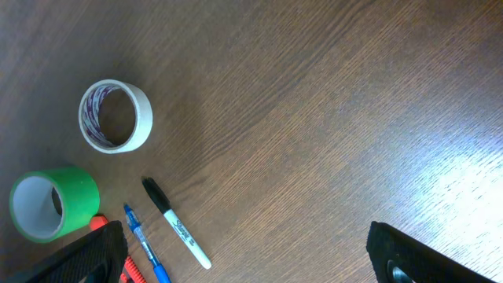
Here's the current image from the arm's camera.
Operator: lateral offset of the pen @ [158, 196] from the gripper fingers in metres?
Robot: 0.116 m left
Operator: lateral offset of the tape roll @ [97, 93] from the gripper fingers in metres?
Robot: 0.195 m left
Operator: How much does the wrist need to advance for the fingertips to be even with the tape roll @ [97, 93] in metres?
Robot: 0.245 m
Operator: Along the approach direction, how far is the pen @ [158, 196] past the fingertips in metres?
Robot: 0.190 m
